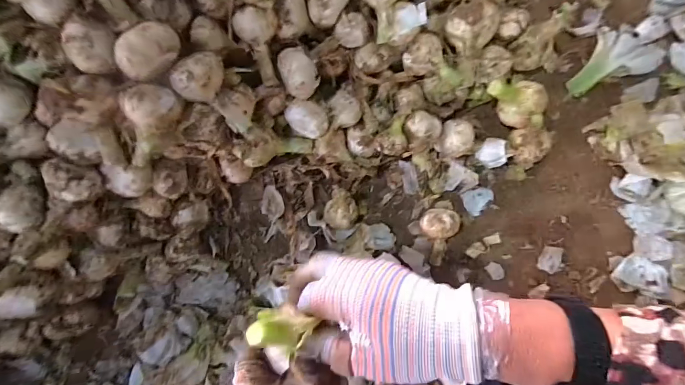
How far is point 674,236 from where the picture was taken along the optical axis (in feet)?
1.551

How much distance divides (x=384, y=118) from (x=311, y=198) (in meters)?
0.159

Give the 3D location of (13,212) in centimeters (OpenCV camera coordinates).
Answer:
(-36.4, 2.2, 38.9)

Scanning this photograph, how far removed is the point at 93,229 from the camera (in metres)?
0.454

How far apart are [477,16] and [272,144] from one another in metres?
0.308

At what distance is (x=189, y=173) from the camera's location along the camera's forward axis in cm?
48.7

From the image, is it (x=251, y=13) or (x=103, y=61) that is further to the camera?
(x=251, y=13)

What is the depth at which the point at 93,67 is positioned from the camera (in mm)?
347

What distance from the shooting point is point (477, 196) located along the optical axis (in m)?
0.521

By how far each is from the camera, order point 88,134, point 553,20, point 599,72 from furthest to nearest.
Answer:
point 599,72 → point 553,20 → point 88,134

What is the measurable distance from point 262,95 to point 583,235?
48.7 cm

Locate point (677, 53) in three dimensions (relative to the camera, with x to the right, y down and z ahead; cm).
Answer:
(46.0, -19.1, 48.3)

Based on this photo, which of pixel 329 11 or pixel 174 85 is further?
pixel 329 11

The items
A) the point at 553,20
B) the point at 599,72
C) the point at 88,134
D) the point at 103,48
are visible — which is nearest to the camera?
the point at 103,48

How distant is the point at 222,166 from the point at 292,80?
6.34 inches

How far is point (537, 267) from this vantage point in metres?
0.511

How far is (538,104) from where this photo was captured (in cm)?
46.3

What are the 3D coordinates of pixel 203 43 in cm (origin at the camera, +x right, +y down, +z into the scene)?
(-15.9, -17.0, 40.3)

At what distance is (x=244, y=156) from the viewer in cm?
43.5

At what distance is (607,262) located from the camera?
498 mm

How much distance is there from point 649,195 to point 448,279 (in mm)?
286

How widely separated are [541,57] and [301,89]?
0.334 m

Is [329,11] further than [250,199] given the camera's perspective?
No
